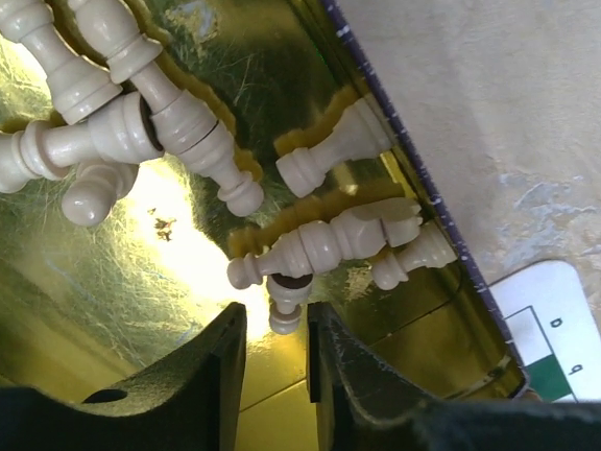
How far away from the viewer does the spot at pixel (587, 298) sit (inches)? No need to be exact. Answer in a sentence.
The spot at pixel (587, 298) sits about 8in away.
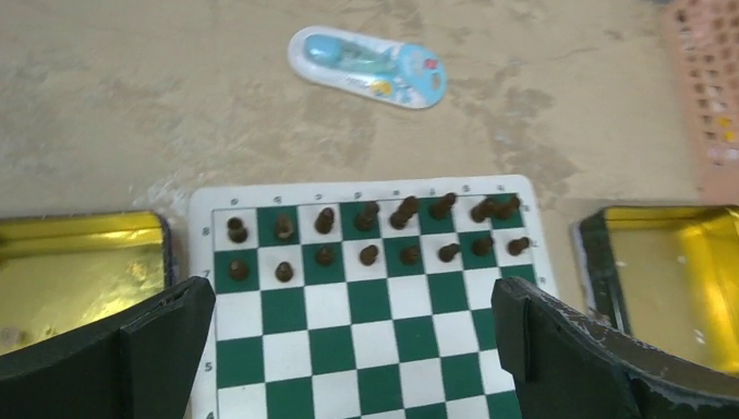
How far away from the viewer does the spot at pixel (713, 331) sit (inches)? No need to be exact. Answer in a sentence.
The spot at pixel (713, 331) sits about 18in away.
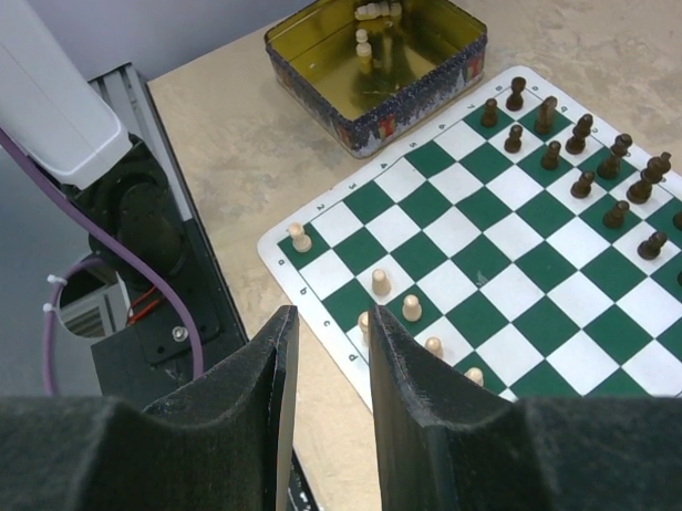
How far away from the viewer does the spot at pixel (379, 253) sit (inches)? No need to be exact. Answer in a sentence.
The spot at pixel (379, 253) sits about 17in away.
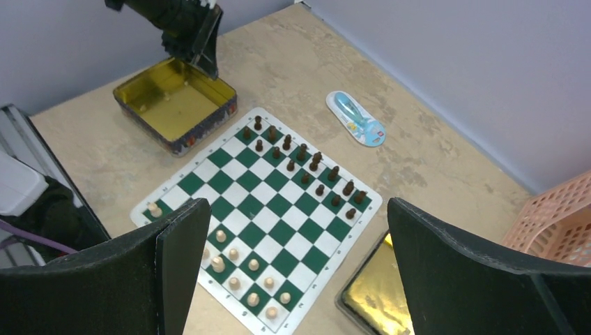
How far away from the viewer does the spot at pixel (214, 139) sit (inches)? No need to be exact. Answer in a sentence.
The spot at pixel (214, 139) sits about 24in away.
